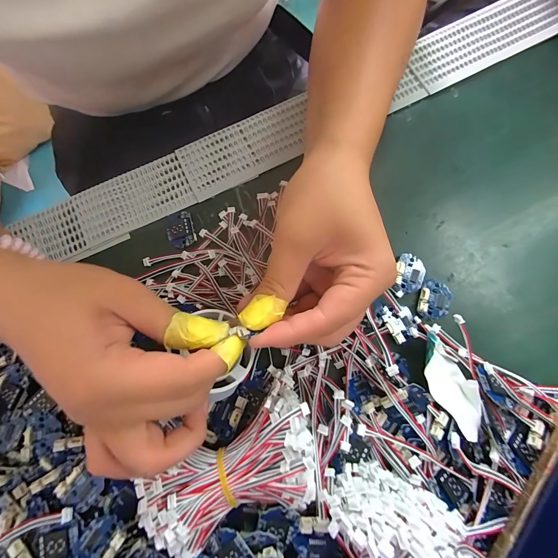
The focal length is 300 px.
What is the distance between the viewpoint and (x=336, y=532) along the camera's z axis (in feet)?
0.530

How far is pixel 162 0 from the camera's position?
155mm

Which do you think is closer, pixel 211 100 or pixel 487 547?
pixel 487 547

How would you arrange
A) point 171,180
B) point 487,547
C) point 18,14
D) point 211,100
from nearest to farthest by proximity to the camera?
1. point 18,14
2. point 487,547
3. point 171,180
4. point 211,100

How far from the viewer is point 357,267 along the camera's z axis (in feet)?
0.499

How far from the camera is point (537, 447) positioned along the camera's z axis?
7.85 inches

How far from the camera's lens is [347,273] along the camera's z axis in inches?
6.10

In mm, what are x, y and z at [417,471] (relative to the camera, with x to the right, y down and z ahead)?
(84, 117, 193)

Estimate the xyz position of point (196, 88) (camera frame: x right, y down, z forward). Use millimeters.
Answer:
(-83, -190, 285)

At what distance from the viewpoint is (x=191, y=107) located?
301 mm

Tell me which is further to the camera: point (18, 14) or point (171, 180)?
point (171, 180)

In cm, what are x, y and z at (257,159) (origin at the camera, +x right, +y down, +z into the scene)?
(-1.9, -10.1, 24.5)

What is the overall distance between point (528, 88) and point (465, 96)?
2.31 inches

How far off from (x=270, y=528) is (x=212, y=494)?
4.0cm

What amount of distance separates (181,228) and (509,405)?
0.256 m

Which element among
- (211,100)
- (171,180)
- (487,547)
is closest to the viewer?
(487,547)

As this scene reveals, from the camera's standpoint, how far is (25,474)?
0.197 meters

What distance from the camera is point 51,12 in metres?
0.148

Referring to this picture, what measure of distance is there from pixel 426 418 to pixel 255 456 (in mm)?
114

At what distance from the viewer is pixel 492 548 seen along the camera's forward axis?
0.185 m

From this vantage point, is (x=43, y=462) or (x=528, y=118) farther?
(x=528, y=118)

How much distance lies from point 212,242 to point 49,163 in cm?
109.2

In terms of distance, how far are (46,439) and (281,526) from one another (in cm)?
16.0
